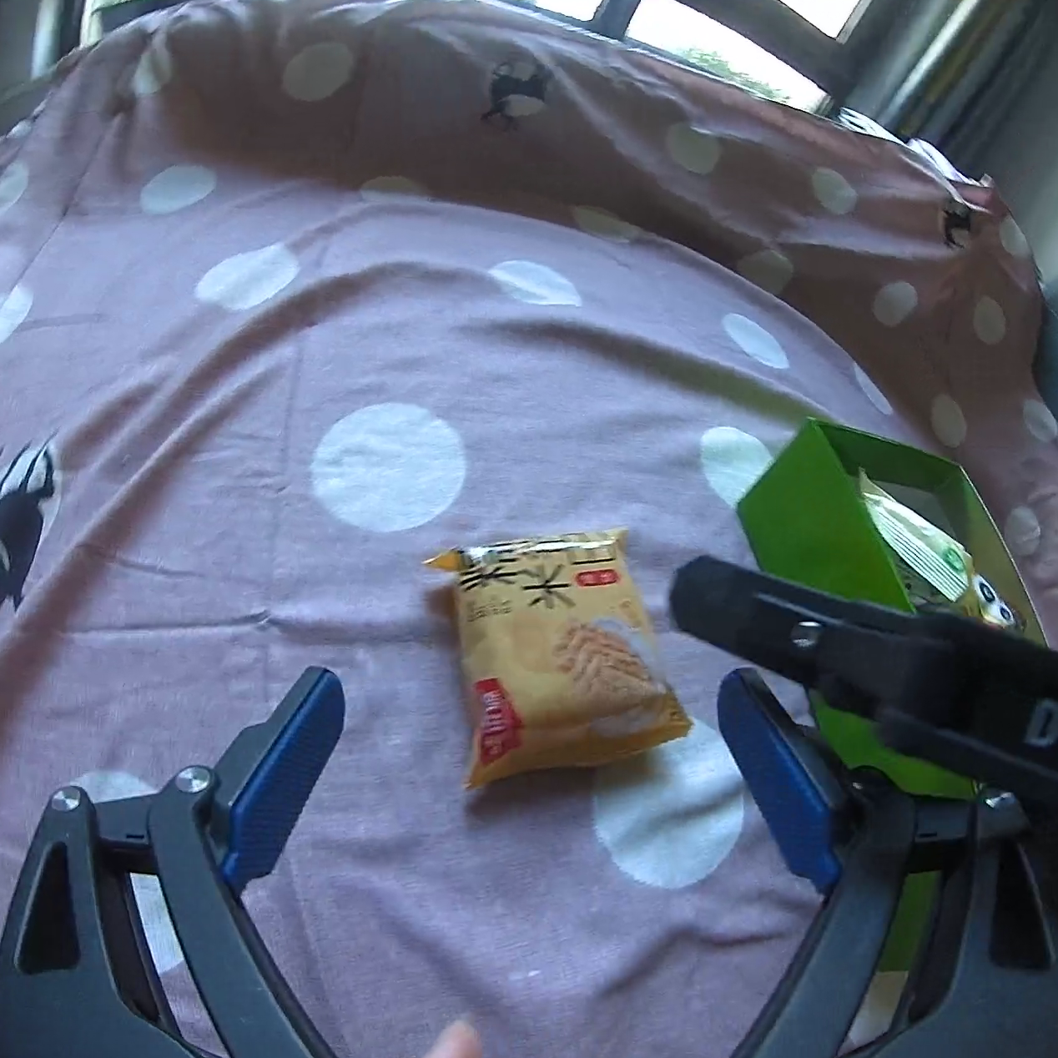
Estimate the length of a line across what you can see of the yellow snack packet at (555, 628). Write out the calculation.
True size ≈ 7.9 cm
Edge pixels: (539, 537), (580, 765)
Apparent size = √((580 − 539)² + (765 − 537)²) = 232 px
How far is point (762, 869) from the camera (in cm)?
15.7
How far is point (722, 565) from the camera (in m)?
0.110
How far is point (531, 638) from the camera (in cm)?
15.9
